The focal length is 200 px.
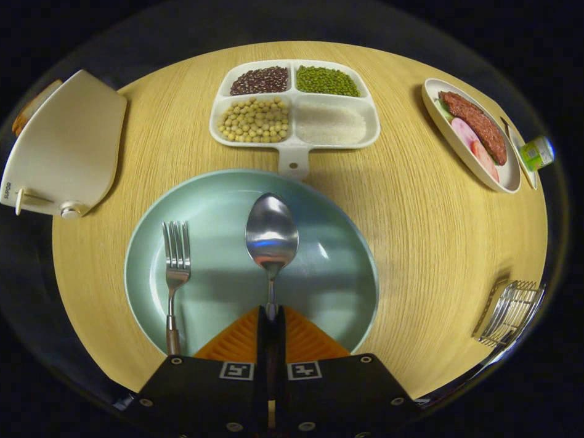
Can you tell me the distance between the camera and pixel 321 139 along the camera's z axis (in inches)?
6.74

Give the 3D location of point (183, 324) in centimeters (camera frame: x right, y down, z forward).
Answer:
(-10.0, 11.3, 14.5)

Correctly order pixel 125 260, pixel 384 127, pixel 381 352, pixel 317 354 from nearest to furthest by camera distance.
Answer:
pixel 317 354, pixel 125 260, pixel 381 352, pixel 384 127

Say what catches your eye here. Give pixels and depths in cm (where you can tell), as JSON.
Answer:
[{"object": "wire cutlery holder", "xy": [511, 312]}, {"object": "wooden table", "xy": [415, 244], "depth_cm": 16.5}, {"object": "plate", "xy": [329, 275], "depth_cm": 15.1}, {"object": "spoon", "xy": [271, 235], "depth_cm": 14.6}]

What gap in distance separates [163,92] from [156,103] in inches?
1.12

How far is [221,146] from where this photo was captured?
0.603 feet

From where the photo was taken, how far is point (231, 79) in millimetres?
189

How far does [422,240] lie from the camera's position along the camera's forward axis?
0.542ft

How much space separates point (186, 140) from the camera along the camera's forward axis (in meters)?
0.188

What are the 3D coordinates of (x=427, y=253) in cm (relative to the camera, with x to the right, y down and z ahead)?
(13.4, 3.6, 16.3)

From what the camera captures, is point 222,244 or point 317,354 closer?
point 317,354

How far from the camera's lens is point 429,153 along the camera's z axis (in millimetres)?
178

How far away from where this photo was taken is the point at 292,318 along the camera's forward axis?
0.117 meters

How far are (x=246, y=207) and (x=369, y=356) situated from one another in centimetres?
14.4

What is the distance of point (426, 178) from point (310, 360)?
8.17 inches

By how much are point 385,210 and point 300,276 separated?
10.1 cm

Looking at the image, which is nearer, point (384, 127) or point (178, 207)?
point (178, 207)

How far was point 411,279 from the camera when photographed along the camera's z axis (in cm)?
16.1
